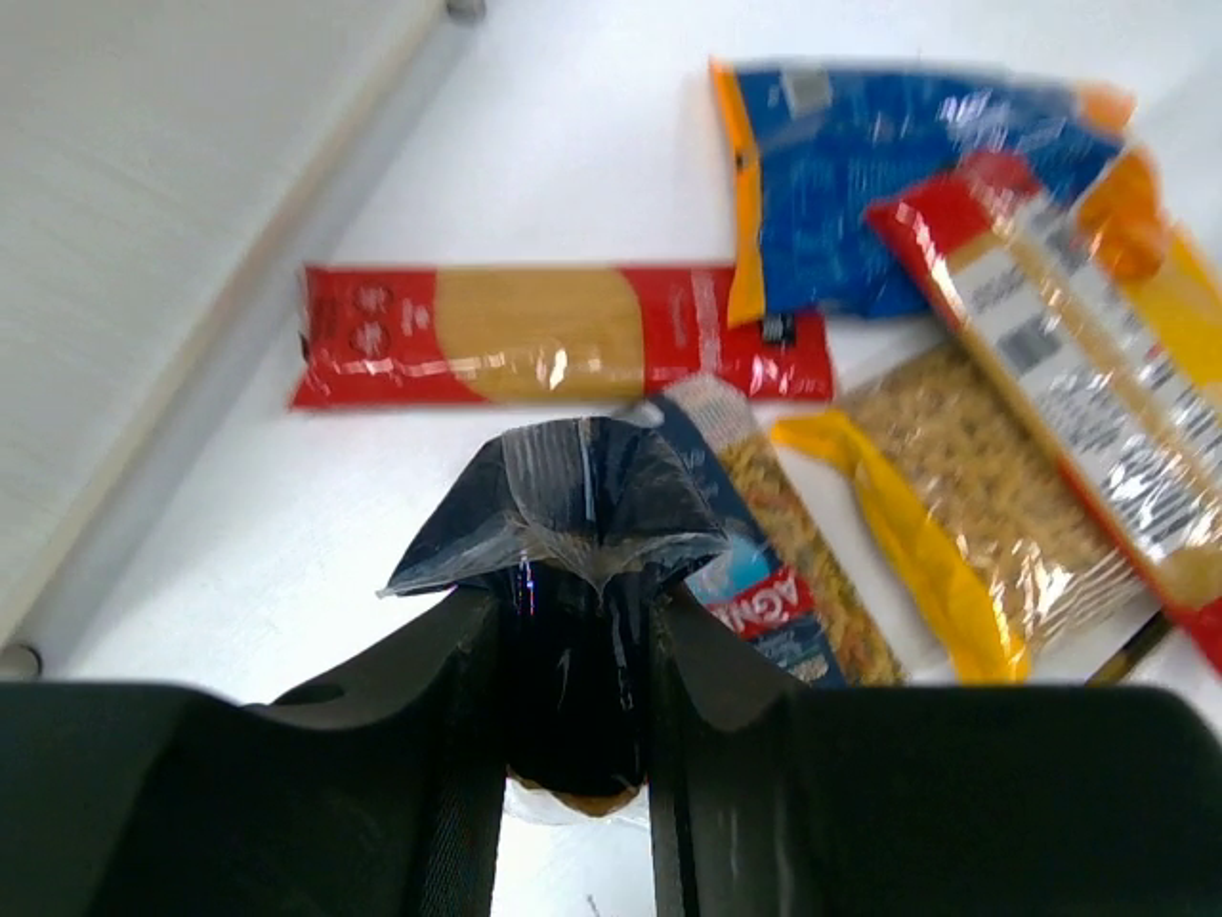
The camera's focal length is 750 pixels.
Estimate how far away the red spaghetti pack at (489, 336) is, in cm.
40.2
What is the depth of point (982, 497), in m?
0.359
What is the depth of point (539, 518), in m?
0.121
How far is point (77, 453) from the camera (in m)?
0.335
